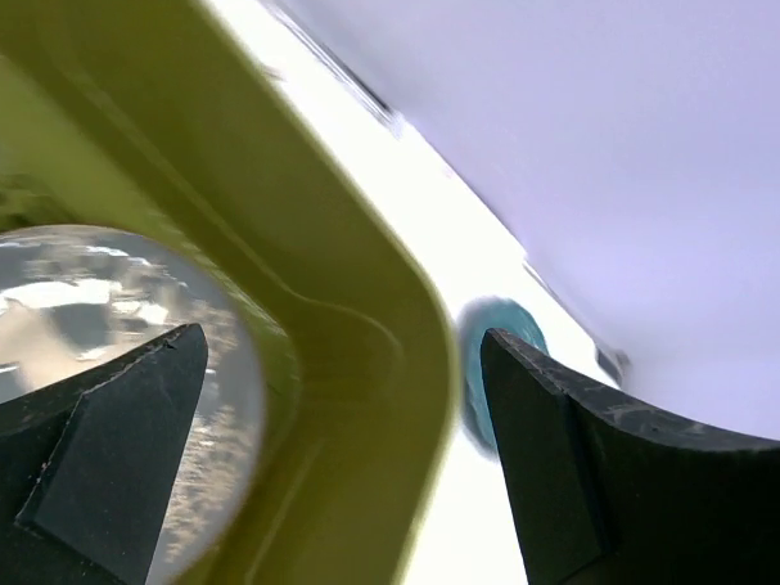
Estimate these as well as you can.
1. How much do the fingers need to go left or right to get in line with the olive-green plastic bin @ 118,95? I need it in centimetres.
left by 13.7cm
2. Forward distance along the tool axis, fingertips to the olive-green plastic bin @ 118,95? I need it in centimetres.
about 18.7cm
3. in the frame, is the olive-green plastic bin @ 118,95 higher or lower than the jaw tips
higher
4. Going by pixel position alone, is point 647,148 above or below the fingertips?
above
